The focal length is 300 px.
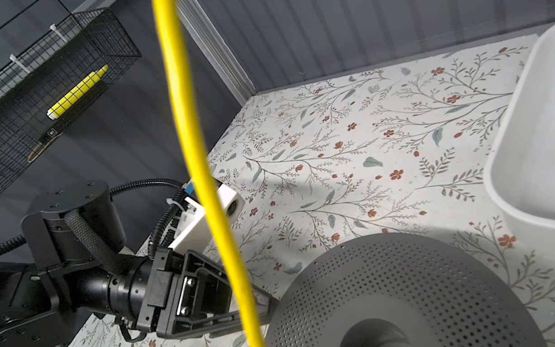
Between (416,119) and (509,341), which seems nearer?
(509,341)

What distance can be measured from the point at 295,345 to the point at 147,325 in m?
0.121

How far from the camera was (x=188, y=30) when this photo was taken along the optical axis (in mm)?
789

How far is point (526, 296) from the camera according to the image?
248mm

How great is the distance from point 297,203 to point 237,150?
10.80 inches

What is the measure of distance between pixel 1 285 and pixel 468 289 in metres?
0.382

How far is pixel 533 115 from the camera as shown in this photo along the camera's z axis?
0.318 m

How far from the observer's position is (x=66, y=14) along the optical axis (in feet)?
1.984

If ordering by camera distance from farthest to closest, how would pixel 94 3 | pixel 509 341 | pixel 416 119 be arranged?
1. pixel 94 3
2. pixel 416 119
3. pixel 509 341

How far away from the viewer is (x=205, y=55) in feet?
2.720

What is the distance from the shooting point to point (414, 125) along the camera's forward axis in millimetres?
439

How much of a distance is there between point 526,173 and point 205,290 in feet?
1.054

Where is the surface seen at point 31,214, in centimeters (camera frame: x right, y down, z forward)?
(-20.1, 3.1, 23.9)

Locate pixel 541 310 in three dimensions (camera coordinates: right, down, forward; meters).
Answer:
(0.203, 0.099, 0.237)

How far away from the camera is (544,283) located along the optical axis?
0.809 feet

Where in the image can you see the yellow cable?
(195, 152)

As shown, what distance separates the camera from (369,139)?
473 mm
